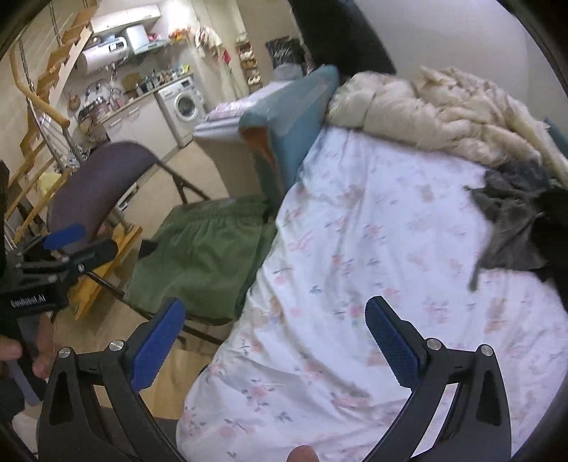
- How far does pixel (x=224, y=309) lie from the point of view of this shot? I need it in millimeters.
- Approximately 376 millimeters.
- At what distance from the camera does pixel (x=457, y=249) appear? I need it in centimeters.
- Approximately 33.3 centimeters.
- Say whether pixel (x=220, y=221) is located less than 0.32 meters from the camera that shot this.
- Nope.
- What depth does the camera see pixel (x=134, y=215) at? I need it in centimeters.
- Approximately 166.5 centimeters.
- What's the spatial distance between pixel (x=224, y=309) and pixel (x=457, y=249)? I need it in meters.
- Approximately 0.474 meters.
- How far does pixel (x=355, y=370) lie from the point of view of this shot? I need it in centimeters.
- Approximately 25.9 centimeters.
